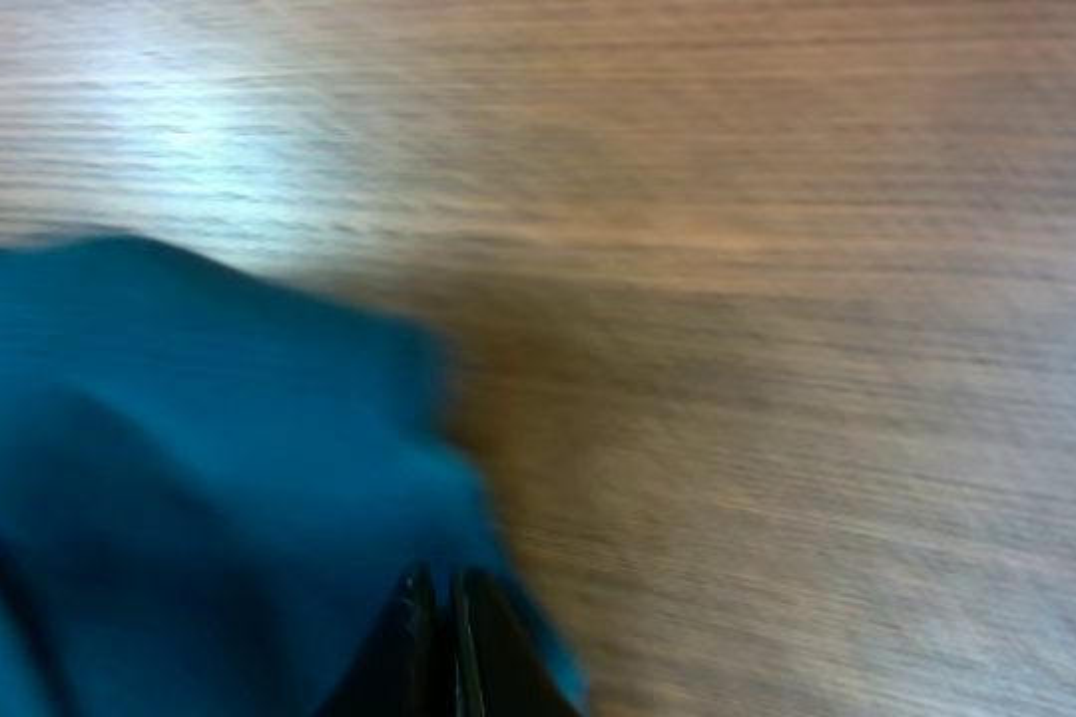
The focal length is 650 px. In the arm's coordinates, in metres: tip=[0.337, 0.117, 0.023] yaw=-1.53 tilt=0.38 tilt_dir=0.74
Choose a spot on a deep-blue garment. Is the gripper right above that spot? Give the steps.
Deep-blue garment: at (146, 475)
Where the gripper would land: (498, 510)
Gap right in the image ~ -0.083 m
Gap up in the image ~ -0.001 m
Image right, in the arm's axes = (cos(yaw), sin(yaw)) = (cos(-1.53), sin(-1.53)) = (0.041, -0.999)
Image up, in the arm's axes = (-sin(yaw), cos(yaw)) = (0.999, 0.041)
Move = gap right * image right + gap up * image up = -0.083 * (0.041, -0.999) + (-0.001) * (0.999, 0.041) = (-0.004, 0.083) m
New position = tip + move = (0.337, 0.117) + (-0.004, 0.083) = (0.333, 0.200) m
Length of the move = sqrt((-0.004)**2 + 0.083**2) = 0.083 m
Lined up (within 0.02 m)? 0.083 >= 0.02, so no
